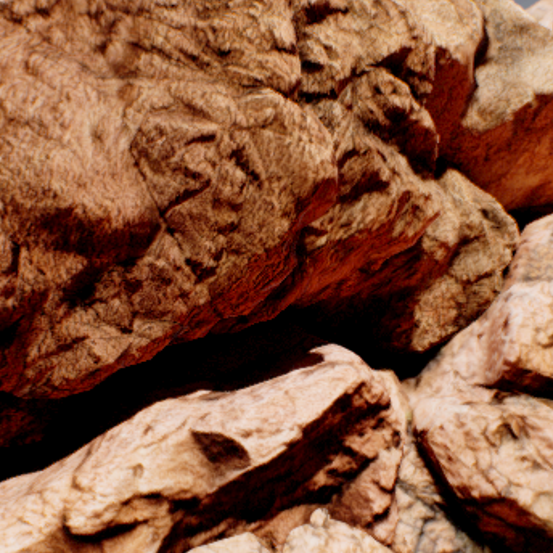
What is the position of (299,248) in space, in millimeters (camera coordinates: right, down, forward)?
(561, -615, 12291)

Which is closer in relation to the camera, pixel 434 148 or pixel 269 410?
pixel 269 410

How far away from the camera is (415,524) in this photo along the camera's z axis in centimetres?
1395

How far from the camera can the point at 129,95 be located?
383 inches

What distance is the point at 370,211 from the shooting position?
12.6 metres

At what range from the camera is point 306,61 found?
11.3 metres

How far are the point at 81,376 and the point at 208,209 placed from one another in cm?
417

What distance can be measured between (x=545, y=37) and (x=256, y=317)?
12.0 meters

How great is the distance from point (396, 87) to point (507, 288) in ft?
24.3

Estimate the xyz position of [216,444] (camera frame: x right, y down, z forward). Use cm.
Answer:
(-123, 348, 1033)

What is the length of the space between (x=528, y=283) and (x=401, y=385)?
4.92 meters

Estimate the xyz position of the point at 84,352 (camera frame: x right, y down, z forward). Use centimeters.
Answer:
(-374, 152, 998)

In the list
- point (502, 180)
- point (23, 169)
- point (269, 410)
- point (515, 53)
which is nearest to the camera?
point (23, 169)

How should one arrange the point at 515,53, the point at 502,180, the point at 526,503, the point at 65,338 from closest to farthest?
1. the point at 65,338
2. the point at 526,503
3. the point at 515,53
4. the point at 502,180

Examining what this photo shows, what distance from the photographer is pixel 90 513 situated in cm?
907

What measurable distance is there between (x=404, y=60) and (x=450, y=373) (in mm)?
9023

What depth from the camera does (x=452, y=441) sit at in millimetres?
13457

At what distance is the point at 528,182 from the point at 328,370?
34.5ft

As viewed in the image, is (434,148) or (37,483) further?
(434,148)

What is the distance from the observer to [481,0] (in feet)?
52.9

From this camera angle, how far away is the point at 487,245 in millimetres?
16136

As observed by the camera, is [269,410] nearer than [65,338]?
No

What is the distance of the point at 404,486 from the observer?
47.4 feet
